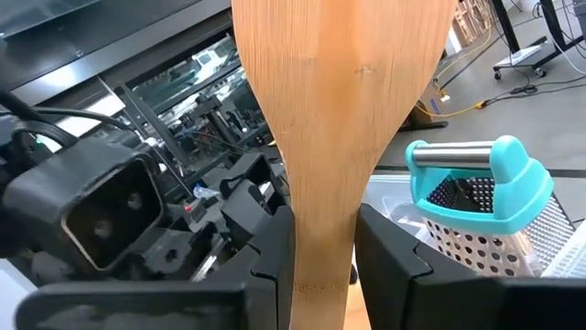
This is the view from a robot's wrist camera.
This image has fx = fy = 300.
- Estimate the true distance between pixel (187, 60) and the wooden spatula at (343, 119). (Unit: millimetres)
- about 3848 mm
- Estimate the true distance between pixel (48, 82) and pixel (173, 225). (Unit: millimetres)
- about 3650 mm
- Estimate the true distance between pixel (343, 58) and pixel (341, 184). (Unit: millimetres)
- about 39 mm
